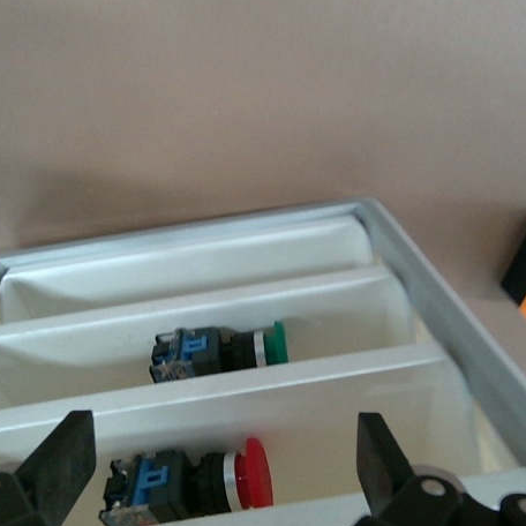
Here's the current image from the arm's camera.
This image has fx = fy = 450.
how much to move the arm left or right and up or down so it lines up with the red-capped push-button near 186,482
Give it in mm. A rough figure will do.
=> 22 millimetres to the left and 44 millimetres down, then it's aligned.
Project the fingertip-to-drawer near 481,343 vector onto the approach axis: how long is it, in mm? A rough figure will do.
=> 37 millimetres more.
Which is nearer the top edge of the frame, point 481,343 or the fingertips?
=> Point 481,343 is closer to the top edge than the fingertips.
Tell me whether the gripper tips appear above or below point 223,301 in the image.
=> In the image, the gripper tips are below point 223,301.
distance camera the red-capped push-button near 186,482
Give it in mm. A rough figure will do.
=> Roughly 212 millimetres from the viewpoint.
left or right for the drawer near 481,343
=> The answer is right.
